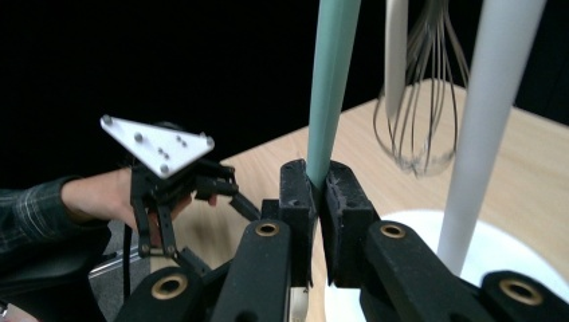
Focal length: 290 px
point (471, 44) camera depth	119.4 centimeters
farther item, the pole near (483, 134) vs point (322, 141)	the pole near (483, 134)
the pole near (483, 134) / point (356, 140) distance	35.0 centimeters
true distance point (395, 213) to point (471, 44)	119.7 centimeters
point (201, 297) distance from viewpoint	5.3 centimeters
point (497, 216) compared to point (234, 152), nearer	point (497, 216)
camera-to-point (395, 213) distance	34.2 centimeters
